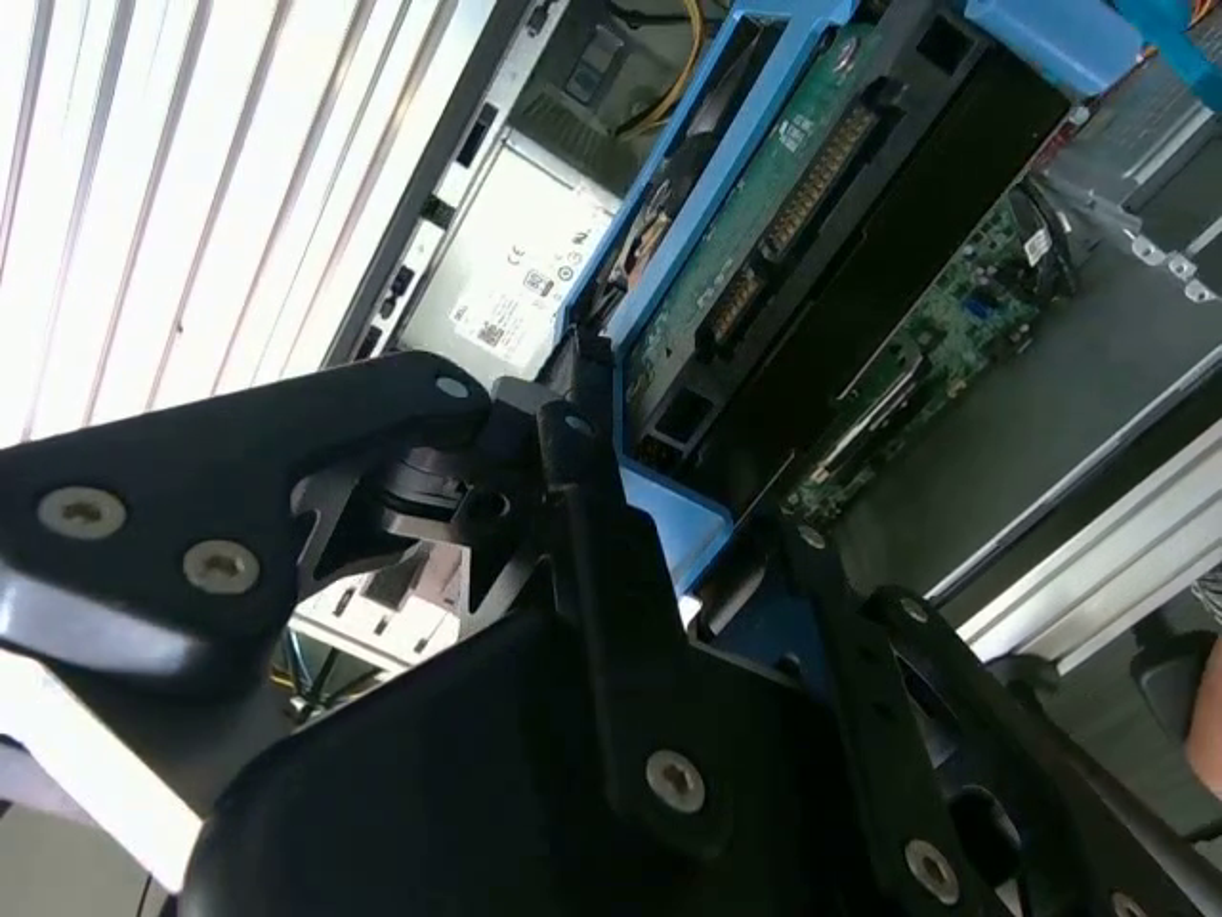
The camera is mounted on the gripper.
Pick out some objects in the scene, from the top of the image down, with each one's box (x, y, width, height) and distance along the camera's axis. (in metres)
1. green circuit board: [626, 25, 252, 380], 0.126 m
2. green circuit board: [781, 197, 265, 330], 0.482 m

